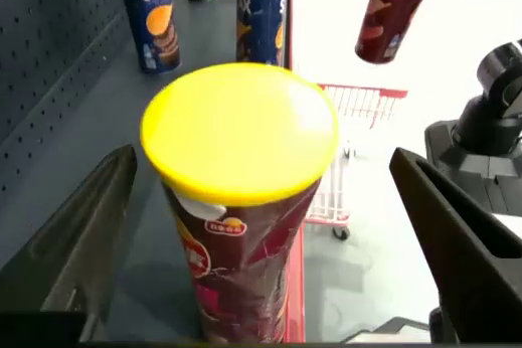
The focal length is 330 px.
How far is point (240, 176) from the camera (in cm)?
9.9
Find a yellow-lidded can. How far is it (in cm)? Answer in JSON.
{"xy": [251, 178], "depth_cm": 9.9}
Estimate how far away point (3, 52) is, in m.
0.34
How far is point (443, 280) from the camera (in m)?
0.09
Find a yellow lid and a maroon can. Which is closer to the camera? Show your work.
Yellow lid: at (237, 161), depth ≈ 10.2 cm
Maroon can: at (394, 1), depth ≈ 44.0 cm
Depths: 10.2 < 44.0
Closer to the camera: yellow lid
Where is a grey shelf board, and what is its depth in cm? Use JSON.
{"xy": [153, 313], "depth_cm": 27.0}
